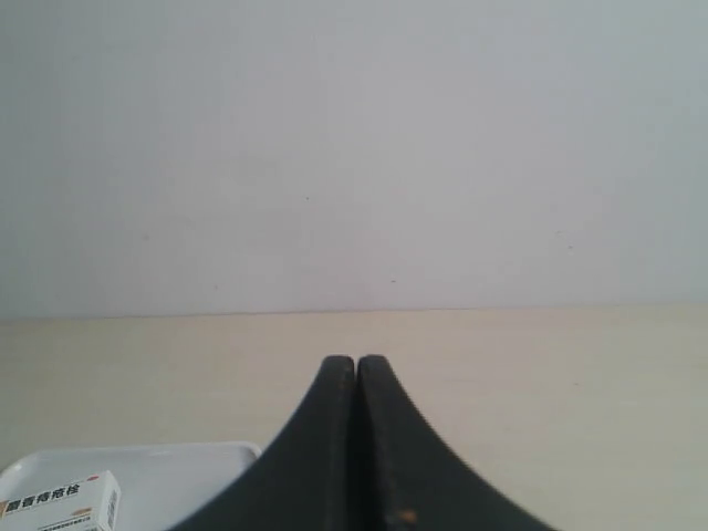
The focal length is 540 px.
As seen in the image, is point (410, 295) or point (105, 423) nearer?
point (105, 423)

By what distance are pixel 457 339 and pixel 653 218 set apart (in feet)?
0.901

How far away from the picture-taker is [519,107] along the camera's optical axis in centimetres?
62.3

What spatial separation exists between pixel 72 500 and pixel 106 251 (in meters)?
0.412

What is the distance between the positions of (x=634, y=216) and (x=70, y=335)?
0.819 m

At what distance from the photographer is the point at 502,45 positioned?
597 mm

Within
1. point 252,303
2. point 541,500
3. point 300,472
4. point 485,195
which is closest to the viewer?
point 300,472

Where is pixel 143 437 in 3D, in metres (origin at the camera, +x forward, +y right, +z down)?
(0.614, -0.234, 0.215)

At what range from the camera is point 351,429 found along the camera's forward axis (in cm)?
9.5

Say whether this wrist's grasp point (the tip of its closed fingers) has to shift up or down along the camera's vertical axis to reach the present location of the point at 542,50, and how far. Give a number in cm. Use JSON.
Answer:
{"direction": "up", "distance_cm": 24.3}

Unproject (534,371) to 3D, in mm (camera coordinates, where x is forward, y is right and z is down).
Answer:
(620, 206, 143)

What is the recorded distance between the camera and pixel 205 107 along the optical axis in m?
0.695

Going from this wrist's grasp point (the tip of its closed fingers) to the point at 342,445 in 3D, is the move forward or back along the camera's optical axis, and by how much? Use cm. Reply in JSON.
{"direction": "back", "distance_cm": 3.7}

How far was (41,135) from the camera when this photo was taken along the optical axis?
2.486 ft

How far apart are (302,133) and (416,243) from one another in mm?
206

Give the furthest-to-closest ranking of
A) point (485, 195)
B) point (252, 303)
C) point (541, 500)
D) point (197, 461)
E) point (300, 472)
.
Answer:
1. point (252, 303)
2. point (485, 195)
3. point (197, 461)
4. point (541, 500)
5. point (300, 472)

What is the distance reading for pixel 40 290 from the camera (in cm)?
88.3

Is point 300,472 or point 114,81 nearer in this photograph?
point 300,472

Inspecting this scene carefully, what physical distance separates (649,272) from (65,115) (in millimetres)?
786

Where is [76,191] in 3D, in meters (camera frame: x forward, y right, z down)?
(0.789, -0.396, -0.076)

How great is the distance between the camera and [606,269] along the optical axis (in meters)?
0.694

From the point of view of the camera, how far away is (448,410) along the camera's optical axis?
57.8 centimetres

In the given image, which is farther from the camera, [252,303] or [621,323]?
[252,303]

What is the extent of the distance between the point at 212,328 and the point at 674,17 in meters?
0.696

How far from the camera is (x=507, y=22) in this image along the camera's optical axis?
0.585m

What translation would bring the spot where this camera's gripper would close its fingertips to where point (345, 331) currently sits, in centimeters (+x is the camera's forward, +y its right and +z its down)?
(63.6, -1.1, 8.7)

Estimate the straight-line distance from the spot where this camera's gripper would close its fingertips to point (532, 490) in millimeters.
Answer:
422
